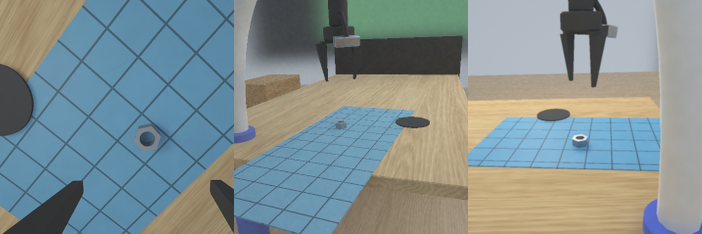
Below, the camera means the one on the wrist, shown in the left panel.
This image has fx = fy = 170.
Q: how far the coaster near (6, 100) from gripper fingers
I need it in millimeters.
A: ~240 millimeters
